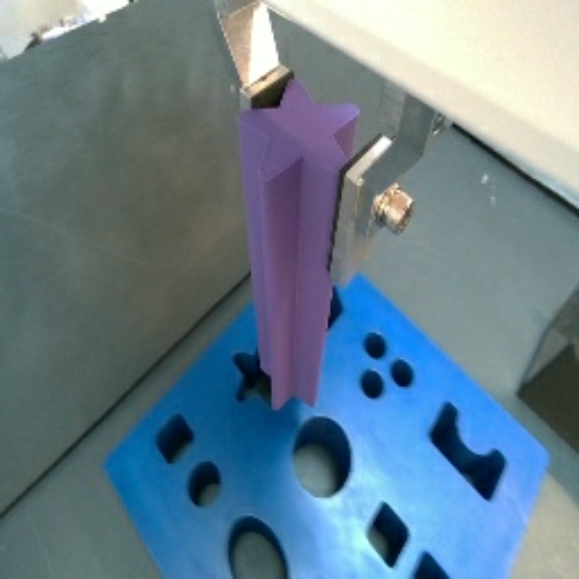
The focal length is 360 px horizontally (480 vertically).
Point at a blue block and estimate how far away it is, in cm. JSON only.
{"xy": [426, 464], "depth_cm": 24.9}
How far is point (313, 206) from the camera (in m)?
0.13
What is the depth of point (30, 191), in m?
0.26
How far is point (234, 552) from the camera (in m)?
0.26
